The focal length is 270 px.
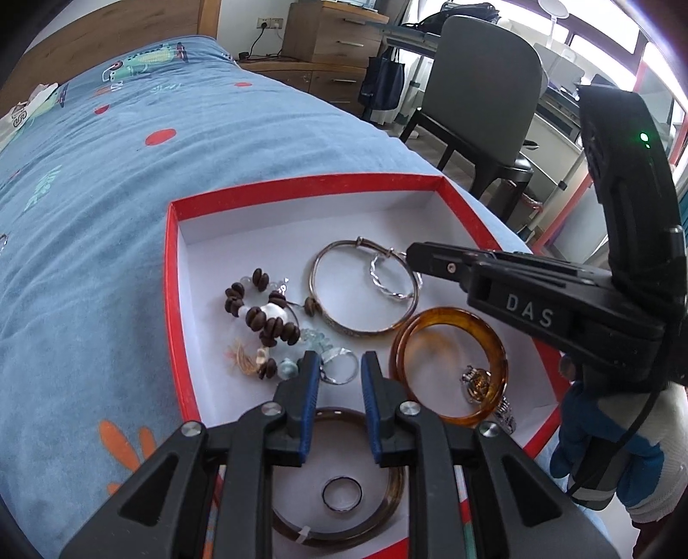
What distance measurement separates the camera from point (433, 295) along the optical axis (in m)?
0.173

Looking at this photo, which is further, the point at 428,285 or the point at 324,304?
the point at 428,285

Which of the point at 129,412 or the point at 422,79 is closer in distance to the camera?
the point at 129,412

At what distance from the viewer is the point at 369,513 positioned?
0.096 m

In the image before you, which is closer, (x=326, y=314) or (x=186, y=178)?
(x=326, y=314)

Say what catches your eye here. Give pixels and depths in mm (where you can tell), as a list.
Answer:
- brown bead bracelet [262, 313]
- twisted silver ring [389, 280]
- grey chair [481, 99]: 569 mm
- red-rimmed white box [171, 275]: 107 mm
- amber bangle [449, 366]
- dark bangle [339, 503]

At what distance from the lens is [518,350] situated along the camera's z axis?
15.4 cm

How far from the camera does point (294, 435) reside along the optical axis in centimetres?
6.9

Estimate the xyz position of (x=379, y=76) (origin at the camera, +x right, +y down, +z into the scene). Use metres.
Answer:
(0.214, -1.160, 1.085)

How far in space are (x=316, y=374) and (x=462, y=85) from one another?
0.932m

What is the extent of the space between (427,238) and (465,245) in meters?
0.032

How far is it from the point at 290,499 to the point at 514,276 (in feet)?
0.436

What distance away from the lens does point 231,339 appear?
0.129 m

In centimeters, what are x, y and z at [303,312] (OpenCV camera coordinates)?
(-2.1, 1.3, 14.7)

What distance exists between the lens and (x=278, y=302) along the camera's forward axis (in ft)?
0.456

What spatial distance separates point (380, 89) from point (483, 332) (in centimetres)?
153.7

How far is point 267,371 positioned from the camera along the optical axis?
122 mm

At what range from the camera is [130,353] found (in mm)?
107
